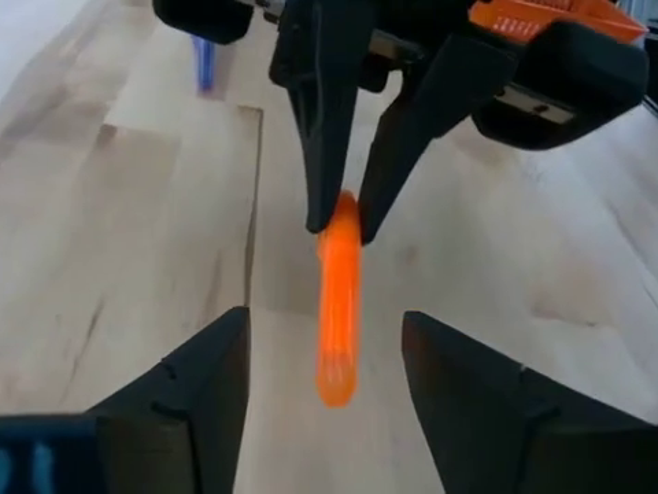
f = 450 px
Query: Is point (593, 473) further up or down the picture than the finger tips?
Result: down
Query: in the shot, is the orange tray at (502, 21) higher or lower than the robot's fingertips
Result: higher
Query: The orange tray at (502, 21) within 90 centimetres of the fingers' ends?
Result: yes
